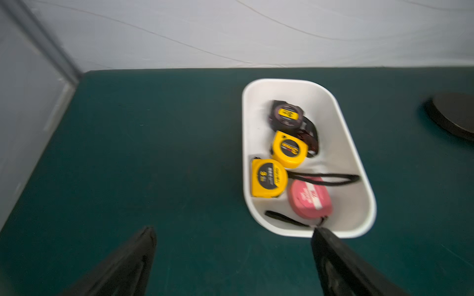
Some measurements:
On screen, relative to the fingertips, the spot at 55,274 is lower.
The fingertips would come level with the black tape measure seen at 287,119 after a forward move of 227 millimetres.
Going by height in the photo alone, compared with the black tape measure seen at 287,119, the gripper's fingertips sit lower.
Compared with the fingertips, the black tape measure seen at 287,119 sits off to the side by 97 millimetres right.
